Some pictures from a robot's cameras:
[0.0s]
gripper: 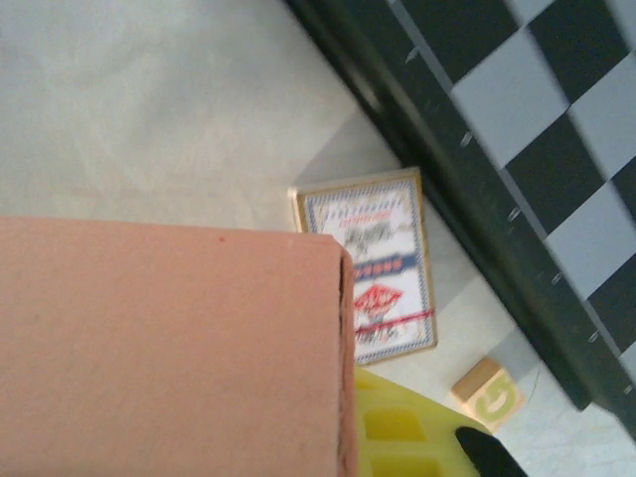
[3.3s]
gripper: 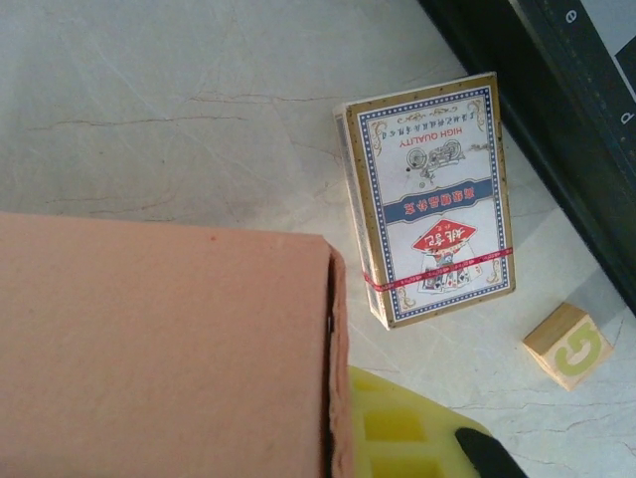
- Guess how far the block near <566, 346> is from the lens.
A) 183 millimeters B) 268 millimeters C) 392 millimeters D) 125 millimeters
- A
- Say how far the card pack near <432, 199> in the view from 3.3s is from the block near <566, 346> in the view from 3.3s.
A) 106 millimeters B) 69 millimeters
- A
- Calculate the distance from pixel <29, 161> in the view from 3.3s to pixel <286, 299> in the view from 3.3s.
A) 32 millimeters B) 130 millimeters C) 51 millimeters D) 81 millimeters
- B
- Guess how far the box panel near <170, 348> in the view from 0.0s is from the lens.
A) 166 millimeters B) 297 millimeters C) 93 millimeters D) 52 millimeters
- D
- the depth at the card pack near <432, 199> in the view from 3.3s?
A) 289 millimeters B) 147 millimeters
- B
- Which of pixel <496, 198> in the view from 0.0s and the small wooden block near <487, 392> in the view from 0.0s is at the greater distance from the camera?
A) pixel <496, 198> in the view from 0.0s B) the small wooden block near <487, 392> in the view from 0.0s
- B
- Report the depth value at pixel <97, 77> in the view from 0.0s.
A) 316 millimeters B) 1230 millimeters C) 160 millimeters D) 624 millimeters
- C
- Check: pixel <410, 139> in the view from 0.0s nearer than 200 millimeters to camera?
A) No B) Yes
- B
